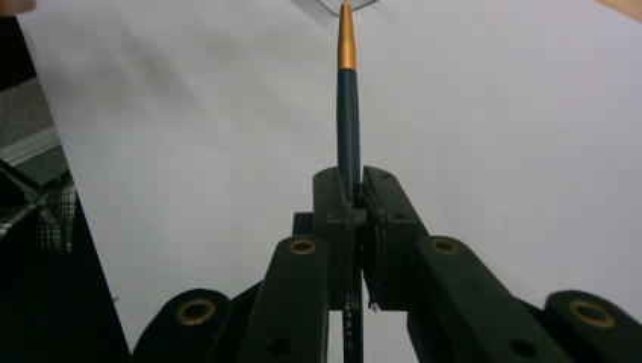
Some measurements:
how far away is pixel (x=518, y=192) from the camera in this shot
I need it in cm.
Approximately 22.8 centimeters.
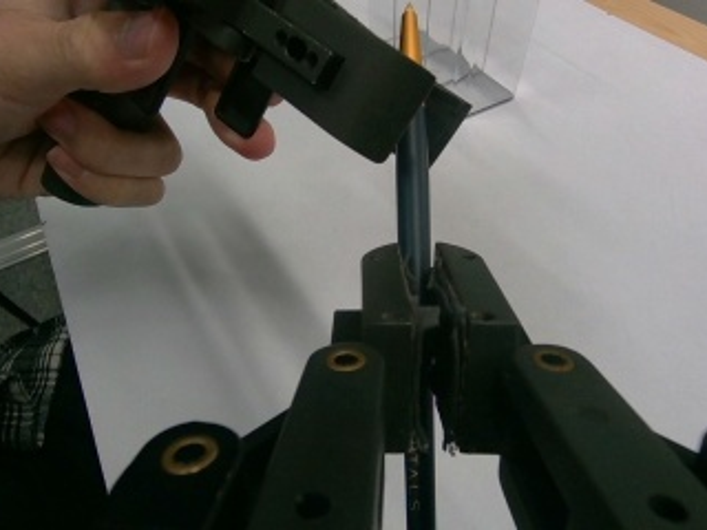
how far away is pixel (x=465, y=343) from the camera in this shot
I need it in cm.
Approximately 7.8 centimeters.
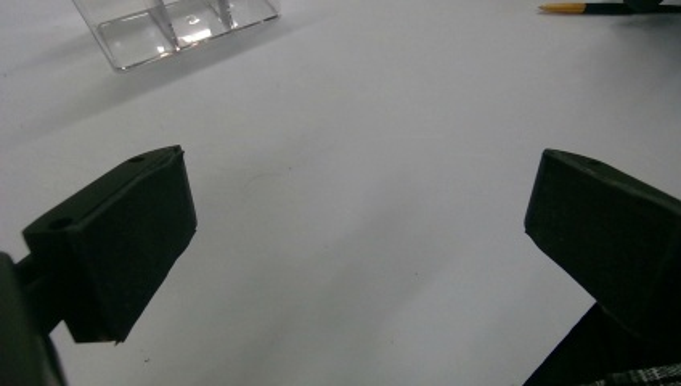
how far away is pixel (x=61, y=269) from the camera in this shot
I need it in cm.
Approximately 5.6 centimeters.
